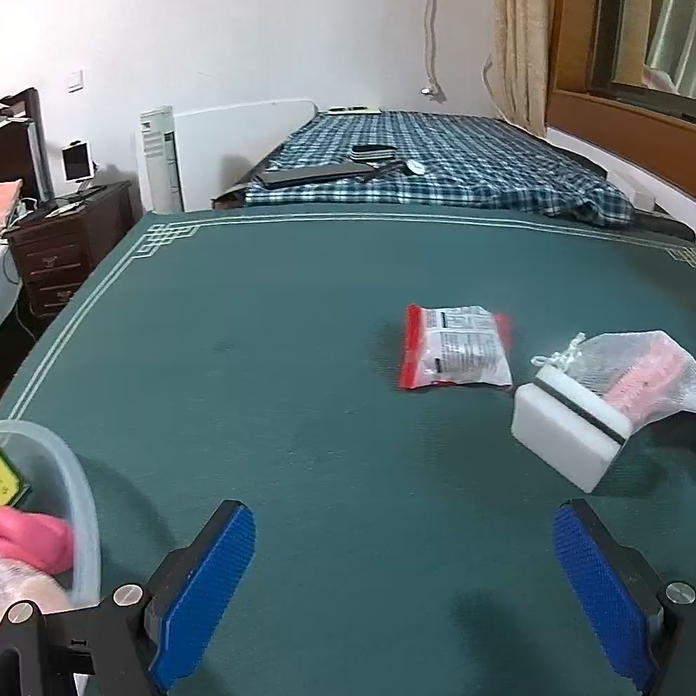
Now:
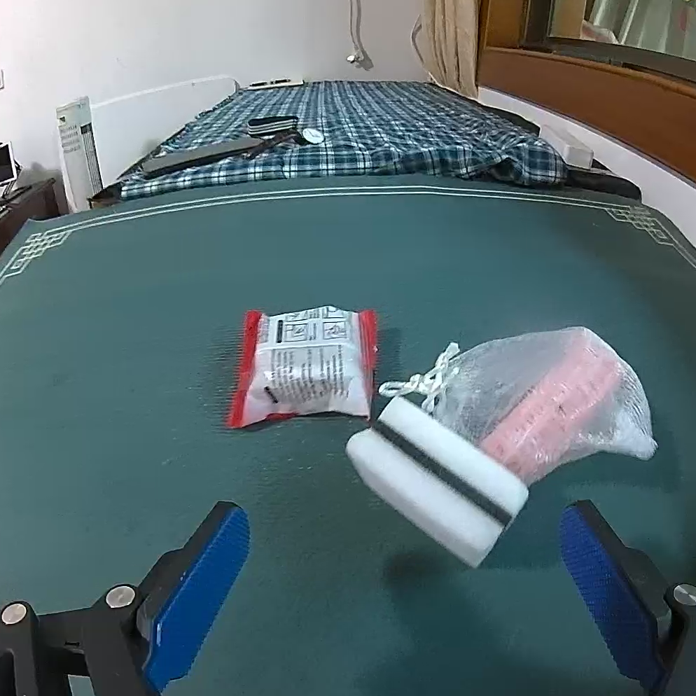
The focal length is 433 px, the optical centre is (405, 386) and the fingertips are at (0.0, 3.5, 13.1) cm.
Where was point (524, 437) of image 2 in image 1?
[622, 403]
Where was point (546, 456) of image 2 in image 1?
[638, 415]
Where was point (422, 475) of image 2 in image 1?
[569, 414]
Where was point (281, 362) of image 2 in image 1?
[448, 341]
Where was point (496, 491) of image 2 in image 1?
[618, 426]
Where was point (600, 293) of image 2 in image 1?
[666, 318]
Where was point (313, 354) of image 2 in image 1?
[471, 338]
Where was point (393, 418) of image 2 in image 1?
[546, 377]
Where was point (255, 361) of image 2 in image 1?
[424, 341]
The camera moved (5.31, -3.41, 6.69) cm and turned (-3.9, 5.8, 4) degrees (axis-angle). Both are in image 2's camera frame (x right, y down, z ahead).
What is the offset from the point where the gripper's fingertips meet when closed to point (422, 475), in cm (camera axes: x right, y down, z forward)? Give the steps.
In image 1: (569, 414)
Lens distortion: small
Corrected for the turn = (569, 414) rotated by (3.9, -5.8, -4) degrees = (521, 374)
Parallax in y = 374 - 475 = -101 px
Pixels from centre = 374 - 386 = -12 px
Depth = (focal length × move down - pixels from centre × move ahead) / parallax = (433 × (-3.41) - (-12) × 6.69) / (-101) = (-1476.53 - (-80.28)) / (-101) = -1396.25 / (-101) = 13.8 cm
Right of the camera = (x - centre x) × depth / focal length = (422 - 405) × 13.8 / 433 = 0.5 cm
Down from the camera = (y - centre y) × depth / focal length = (475 - 386) × 13.8 / 433 = 2.8 cm
From the fingertips = (right, down, depth) - fingertips = (0.5, 2.8, 13.8) - (0.0, 3.5, 13.1) = (0.5, -0.7, 0.7) cm
Between the fingers? maybe
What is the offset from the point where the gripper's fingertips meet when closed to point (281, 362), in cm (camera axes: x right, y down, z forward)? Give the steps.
In image 1: (448, 341)
Lens distortion: small
Corrected for the turn = (448, 341) rotated by (3.9, -5.8, -4) degrees = (400, 310)
Parallax in x = 400 - 281 = 119 px
Pixels from centre = 400 - 405 = -5 px
Depth = (focal length × move right - pixels from centre × move ahead) / parallax = (433 × 5.31 - (-5) × 6.69) / 119 = (2299.23 - (-33.45)) / 119 = 2332.68 / 119 = 19.6 cm
Right of the camera ≈ -5.8 cm
Down from the camera ≈ -1.1 cm
From the fingertips = (right, down, depth) - fingertips = (-5.8, -1.1, 19.6) - (0.0, 3.5, 13.1) = (-5.8, -4.6, 6.5) cm
Between the fingers? no
